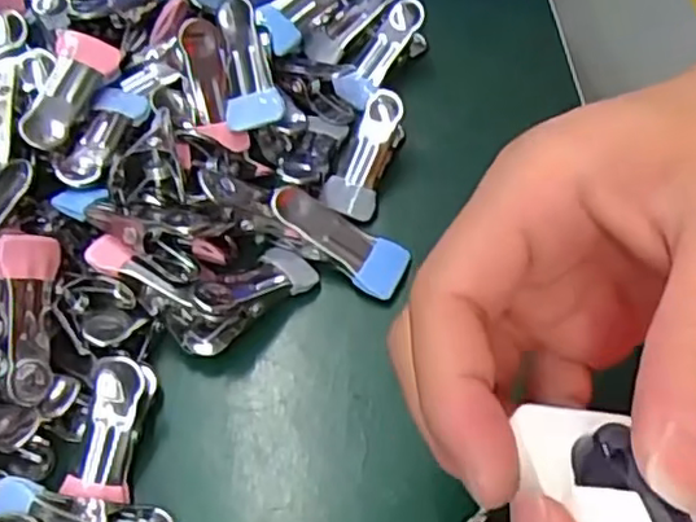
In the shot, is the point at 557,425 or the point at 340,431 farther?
the point at 340,431

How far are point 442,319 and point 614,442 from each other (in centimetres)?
4.3

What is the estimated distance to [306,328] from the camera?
11.26 inches

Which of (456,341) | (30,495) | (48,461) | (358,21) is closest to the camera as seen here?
(456,341)

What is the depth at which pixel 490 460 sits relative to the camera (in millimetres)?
152

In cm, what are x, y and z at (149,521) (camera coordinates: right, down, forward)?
(-6.1, 8.0, 24.8)

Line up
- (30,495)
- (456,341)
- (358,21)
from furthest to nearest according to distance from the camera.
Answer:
(358,21) → (30,495) → (456,341)

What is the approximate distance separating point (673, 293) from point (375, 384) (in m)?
0.14

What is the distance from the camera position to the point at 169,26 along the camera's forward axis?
1.032ft

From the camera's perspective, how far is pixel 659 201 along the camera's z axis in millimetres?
172

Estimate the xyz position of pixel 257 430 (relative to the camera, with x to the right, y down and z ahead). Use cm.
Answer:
(-3.0, 5.7, 26.9)

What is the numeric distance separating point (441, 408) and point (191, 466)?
0.13m

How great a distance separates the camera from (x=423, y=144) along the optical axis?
324 mm

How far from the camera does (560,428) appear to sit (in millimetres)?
164

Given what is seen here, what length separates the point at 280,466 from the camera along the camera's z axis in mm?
263

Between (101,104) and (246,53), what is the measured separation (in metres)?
0.06

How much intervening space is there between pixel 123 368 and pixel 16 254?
4.8cm

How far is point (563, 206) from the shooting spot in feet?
0.56

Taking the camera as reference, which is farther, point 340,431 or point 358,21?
point 358,21

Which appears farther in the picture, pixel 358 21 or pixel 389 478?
pixel 358 21

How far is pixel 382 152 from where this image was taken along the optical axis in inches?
12.04

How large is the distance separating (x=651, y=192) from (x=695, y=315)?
0.115 feet

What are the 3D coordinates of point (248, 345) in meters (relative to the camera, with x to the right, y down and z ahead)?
(-0.035, 0.030, 0.284)
